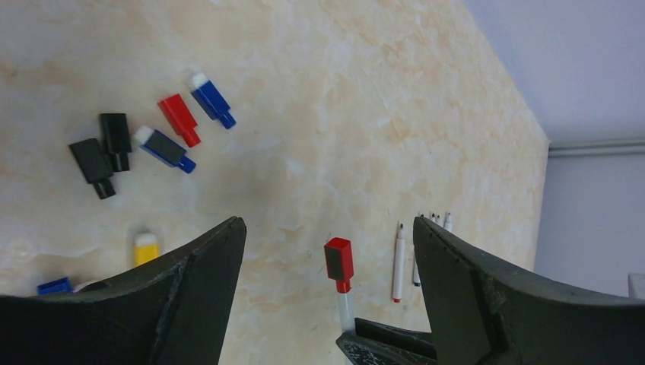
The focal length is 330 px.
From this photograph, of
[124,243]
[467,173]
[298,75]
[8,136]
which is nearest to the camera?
[8,136]

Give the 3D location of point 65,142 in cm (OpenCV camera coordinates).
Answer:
(-14.4, -2.2, 17.7)

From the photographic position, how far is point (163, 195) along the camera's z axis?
0.692 ft

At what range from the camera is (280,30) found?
0.882 feet

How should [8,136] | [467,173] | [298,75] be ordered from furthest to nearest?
[467,173], [298,75], [8,136]

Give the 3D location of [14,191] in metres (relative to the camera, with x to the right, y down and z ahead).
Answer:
(-0.159, 0.004, 0.164)

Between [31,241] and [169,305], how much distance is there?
147 mm

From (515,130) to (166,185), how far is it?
622 mm

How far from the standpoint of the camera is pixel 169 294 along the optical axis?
0.079m

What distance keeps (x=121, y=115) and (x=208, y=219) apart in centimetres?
8.5

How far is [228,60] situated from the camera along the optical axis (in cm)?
23.9

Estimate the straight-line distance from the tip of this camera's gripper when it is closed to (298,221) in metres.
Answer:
0.137

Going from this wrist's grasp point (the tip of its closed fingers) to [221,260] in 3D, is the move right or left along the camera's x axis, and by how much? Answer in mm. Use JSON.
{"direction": "left", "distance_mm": 37}

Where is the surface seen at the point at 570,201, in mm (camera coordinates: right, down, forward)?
(559, 43, 750)

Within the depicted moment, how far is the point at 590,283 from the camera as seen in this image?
66.3 centimetres

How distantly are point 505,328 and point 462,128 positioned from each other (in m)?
0.451

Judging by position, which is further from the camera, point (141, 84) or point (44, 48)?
point (141, 84)

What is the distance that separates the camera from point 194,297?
0.093m

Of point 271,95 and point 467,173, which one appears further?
point 467,173

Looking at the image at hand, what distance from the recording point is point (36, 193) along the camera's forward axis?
170mm

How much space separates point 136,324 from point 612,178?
0.926 m

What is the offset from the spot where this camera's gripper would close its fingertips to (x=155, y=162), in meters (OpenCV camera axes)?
(-0.110, -0.032, 0.059)

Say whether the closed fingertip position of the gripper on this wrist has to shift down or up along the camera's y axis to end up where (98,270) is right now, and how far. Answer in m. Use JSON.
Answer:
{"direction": "down", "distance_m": 0.031}

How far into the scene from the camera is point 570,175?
0.770m

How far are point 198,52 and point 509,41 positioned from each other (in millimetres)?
517

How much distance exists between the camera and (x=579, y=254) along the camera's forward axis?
2.295 ft

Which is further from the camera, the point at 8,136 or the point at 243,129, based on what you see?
the point at 243,129
